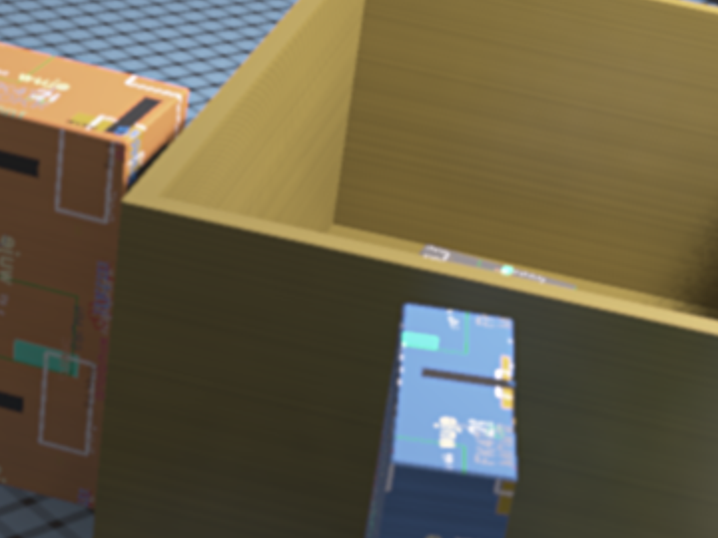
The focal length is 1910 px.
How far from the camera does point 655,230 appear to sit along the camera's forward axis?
3.412 ft

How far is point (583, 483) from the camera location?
27.09 inches

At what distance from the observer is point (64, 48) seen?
127.3 centimetres

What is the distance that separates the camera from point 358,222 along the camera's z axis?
1078mm

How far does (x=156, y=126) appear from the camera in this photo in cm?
76.2

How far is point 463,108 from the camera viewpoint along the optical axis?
1.04 m

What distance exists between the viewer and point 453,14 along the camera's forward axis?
1.01 metres

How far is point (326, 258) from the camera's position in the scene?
0.67 m

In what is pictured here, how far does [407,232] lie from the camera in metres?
1.07
